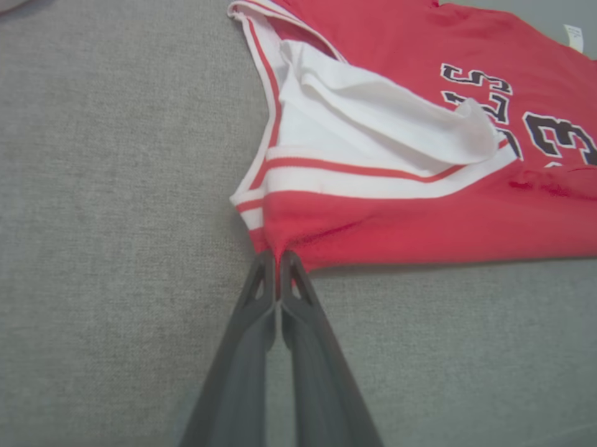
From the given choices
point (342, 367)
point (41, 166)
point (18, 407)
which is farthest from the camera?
point (41, 166)

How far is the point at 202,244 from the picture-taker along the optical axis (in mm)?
130

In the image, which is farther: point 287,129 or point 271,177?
point 287,129

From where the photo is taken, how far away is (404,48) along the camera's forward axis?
0.219m

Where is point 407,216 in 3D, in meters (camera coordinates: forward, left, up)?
(0.144, -0.051, 0.003)

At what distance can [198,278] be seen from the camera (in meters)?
0.124

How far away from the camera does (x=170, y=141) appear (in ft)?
0.465

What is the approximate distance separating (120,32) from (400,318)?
20.7cm

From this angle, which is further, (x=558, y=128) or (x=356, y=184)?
(x=558, y=128)

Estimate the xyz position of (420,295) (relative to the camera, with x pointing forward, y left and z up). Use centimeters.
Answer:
(15.4, -6.1, -3.6)

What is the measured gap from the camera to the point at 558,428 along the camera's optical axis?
152mm

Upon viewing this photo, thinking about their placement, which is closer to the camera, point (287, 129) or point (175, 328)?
point (175, 328)

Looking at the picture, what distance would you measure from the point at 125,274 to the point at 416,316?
0.132m

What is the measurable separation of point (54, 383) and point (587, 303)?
282 millimetres

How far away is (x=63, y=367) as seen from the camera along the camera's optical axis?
10.0cm

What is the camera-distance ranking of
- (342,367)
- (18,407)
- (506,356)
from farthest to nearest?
(506,356)
(18,407)
(342,367)

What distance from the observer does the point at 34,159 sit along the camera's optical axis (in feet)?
0.396

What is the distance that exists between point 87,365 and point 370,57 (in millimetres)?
225

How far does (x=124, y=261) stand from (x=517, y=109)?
0.273 m

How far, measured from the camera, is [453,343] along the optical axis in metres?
0.151

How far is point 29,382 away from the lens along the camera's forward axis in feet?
0.312

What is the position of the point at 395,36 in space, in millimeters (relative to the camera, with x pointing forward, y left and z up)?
(221, -69, 132)

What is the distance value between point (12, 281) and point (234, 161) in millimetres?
101
